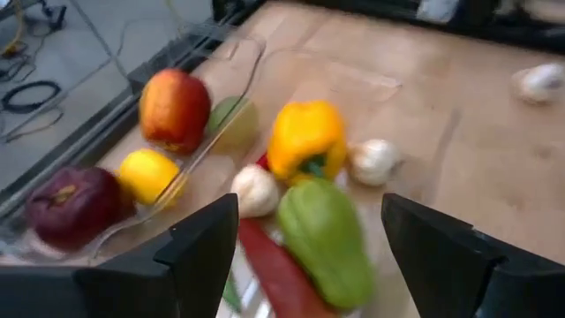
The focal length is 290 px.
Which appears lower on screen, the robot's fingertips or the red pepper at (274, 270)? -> the red pepper at (274, 270)
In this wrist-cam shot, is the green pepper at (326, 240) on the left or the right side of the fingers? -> right
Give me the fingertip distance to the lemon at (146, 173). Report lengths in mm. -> ~205 millimetres
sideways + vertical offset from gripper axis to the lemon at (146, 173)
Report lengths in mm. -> left 137 millimetres, down 44 millimetres
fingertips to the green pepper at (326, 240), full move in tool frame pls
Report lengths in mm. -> right 20 millimetres, down 70 millimetres, forward 81 millimetres
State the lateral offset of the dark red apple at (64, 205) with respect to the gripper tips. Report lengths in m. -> left 0.171 metres
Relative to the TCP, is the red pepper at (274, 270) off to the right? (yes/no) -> no
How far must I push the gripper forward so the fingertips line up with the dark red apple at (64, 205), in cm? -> ~8.6 centimetres
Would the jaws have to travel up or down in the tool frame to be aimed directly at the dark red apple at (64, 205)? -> down
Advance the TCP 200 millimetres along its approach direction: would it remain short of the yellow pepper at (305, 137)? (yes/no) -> no
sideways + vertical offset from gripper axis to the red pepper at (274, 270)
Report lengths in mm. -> left 18 millimetres, down 97 millimetres
